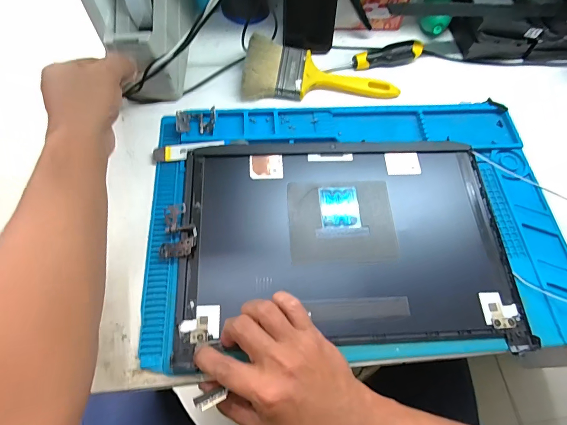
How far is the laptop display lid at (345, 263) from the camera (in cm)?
39.1
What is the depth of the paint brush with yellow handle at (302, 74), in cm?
48.5
